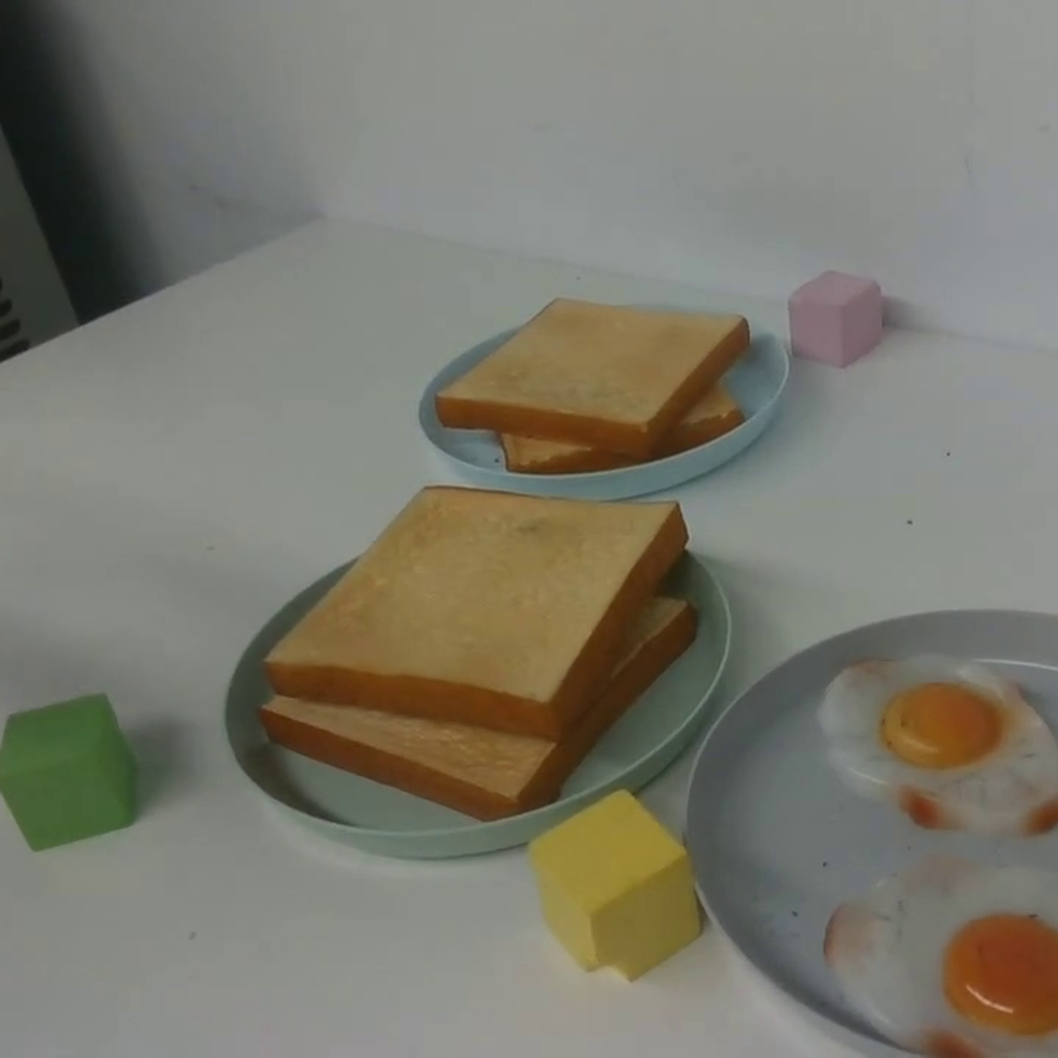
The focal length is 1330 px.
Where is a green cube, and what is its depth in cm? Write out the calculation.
Location: (65, 767)
Endpoints: (48, 706), (82, 840)
Size in pixels = sqrt((82 - 48)^2 + (840 - 706)^2) = 138 px
Physical size: about 4.8 cm
Depth = focal length * physical size / size in pixels = 1330 * 4.8 / 138 = 46.3 cm
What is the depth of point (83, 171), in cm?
117.1
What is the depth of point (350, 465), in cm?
66.8
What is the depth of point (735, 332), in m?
0.650
